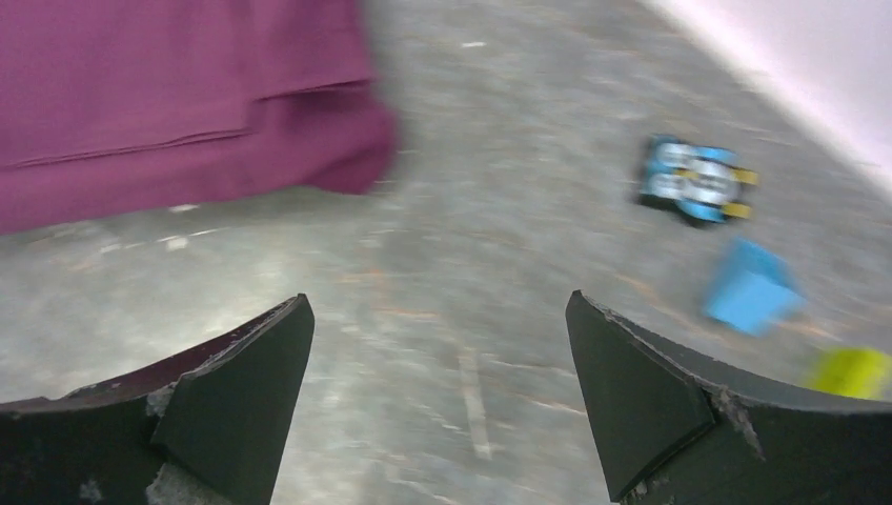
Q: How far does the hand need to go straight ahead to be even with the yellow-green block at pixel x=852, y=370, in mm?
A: 40 millimetres
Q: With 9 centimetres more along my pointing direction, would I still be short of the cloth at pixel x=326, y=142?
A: yes
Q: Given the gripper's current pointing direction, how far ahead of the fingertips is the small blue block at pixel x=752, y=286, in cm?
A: 7.8 centimetres
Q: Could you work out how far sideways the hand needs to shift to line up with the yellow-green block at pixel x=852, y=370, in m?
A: right by 0.257 metres
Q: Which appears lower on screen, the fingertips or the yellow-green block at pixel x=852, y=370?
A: the yellow-green block at pixel x=852, y=370
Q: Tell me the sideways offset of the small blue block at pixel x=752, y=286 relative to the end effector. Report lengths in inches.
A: right by 7.5 inches
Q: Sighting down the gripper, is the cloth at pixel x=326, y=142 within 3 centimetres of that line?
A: no
